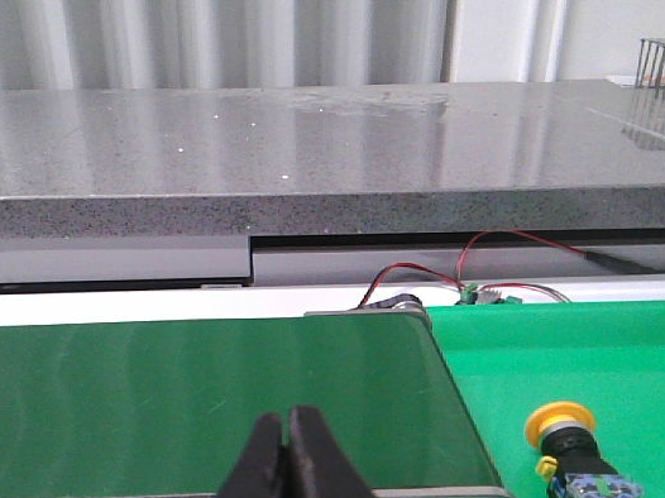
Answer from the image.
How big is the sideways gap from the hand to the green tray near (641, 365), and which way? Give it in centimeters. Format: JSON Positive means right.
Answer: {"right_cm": 25.5}
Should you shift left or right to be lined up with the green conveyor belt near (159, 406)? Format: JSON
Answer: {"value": "left"}
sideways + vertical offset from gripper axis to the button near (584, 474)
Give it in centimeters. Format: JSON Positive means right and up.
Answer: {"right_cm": 14.9, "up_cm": -12.8}
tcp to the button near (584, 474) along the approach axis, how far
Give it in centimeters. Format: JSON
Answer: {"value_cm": 16.7}
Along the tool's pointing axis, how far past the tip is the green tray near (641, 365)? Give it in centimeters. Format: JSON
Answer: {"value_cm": 30.9}
